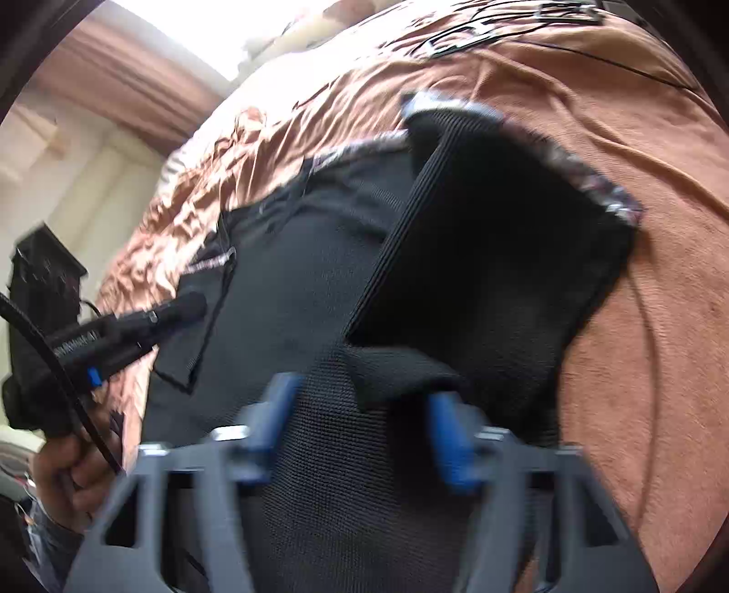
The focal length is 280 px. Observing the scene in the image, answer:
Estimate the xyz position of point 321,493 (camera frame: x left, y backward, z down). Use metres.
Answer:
(0.018, -0.118, 0.088)

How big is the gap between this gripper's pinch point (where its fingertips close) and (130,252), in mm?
1003

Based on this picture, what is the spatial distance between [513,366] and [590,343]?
4.7 cm

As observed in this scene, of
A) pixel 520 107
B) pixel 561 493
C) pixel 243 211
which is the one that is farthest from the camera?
pixel 243 211

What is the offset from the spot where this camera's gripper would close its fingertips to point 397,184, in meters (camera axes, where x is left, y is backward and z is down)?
(-0.030, -0.096, -0.142)

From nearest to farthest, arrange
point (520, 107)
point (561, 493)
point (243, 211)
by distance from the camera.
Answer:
point (561, 493), point (520, 107), point (243, 211)

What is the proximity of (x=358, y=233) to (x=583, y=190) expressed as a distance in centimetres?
16.8

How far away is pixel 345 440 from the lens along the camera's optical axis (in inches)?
4.84

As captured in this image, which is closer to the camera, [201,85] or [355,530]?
[355,530]

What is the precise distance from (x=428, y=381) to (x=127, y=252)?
1.064 m

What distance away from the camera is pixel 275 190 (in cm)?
34.3

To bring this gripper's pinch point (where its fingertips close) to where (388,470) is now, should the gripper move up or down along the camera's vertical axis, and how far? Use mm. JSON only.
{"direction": "down", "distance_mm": 31}

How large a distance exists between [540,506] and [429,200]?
110mm

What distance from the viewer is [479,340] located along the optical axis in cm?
12.1

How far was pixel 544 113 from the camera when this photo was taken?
0.161 meters

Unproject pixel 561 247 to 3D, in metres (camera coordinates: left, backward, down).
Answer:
(-0.098, -0.114, -0.030)

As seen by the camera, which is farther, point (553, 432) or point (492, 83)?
point (492, 83)

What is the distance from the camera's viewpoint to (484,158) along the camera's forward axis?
0.101 meters

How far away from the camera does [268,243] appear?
12.12 inches

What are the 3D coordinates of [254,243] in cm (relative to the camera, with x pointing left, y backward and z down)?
(12.8, -33.0, -8.0)

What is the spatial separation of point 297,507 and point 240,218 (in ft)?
1.229

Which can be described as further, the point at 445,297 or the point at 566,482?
the point at 445,297

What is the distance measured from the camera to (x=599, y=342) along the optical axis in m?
0.104

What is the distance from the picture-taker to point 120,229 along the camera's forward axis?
0.990m

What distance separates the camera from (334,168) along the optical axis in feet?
0.909

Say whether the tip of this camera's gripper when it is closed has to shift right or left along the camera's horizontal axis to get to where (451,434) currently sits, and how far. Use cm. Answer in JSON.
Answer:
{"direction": "right", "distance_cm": 2.5}

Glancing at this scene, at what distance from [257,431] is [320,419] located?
6.3 centimetres
